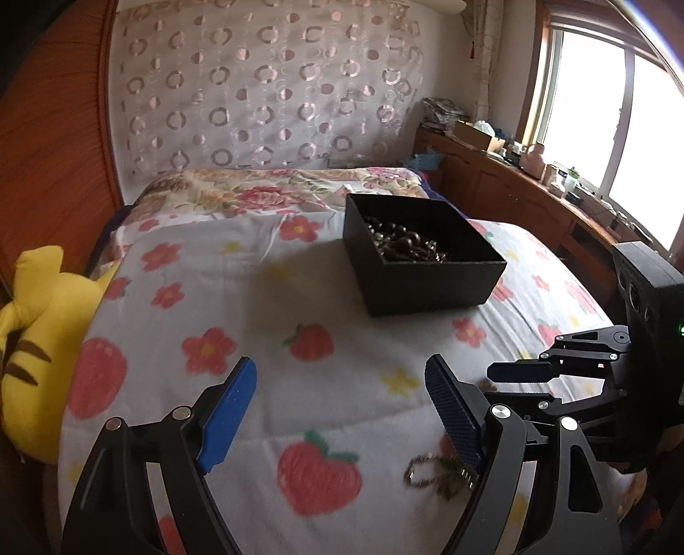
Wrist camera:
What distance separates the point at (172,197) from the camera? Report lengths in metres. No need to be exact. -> 0.84
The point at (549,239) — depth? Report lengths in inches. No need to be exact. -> 41
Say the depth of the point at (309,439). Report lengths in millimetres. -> 139
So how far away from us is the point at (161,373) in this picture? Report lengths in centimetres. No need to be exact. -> 15
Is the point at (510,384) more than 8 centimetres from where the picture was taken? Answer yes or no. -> yes
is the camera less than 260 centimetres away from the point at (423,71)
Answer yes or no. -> yes
